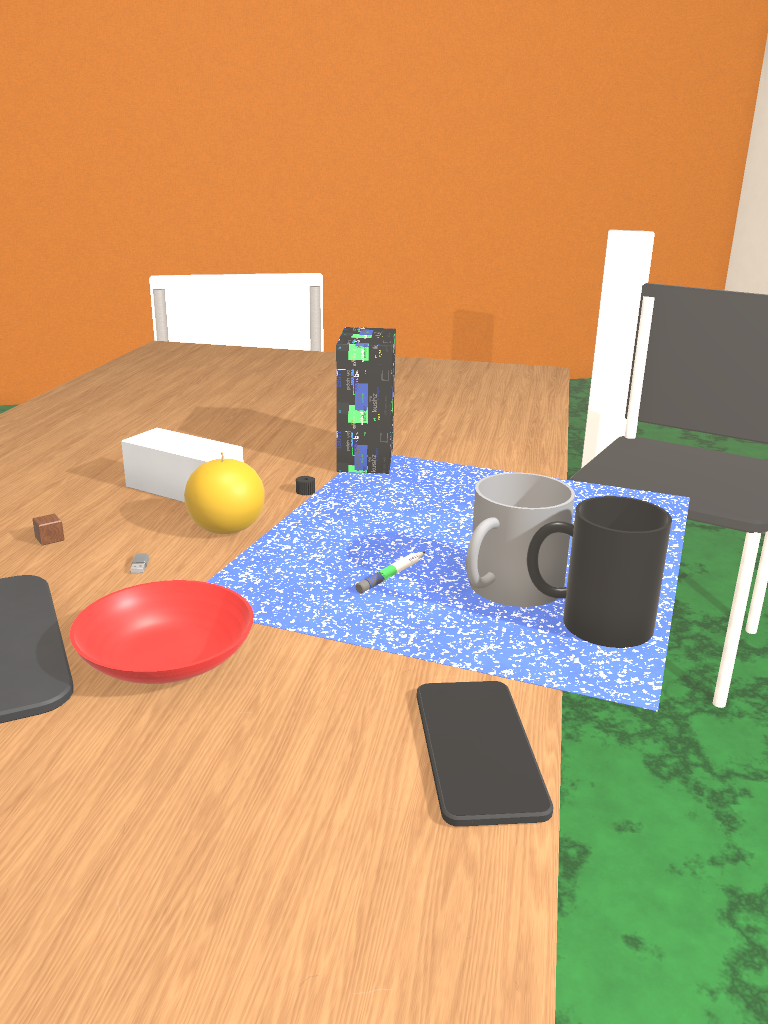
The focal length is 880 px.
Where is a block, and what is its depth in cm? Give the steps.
Position in the image: (169, 460)
Endpoints: (171, 498), (185, 434)
Span in the image = √((185 − 171)² + (498 − 434)²) = 66 px
Actual span ≈ 8.0 cm
Depth = focal length × actual span ÷ span in the image = 880 × 8.0 ÷ 66 = 106.7 cm
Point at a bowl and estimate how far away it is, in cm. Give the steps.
Position in the image: (162, 630)
Endpoints: (73, 645), (253, 619)
Span in the image = √((253 − 73)² + (645 − 619)²) = 182 px
Actual span ≈ 13.9 cm
Depth = focal length × actual span ÷ span in the image = 880 × 13.9 ÷ 182 = 67.2 cm
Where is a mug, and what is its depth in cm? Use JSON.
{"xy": [516, 535], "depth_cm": 77.2}
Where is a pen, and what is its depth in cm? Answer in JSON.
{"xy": [388, 572], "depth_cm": 83.7}
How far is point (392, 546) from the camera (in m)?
0.910
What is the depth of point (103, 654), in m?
0.696
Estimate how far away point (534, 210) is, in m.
4.262
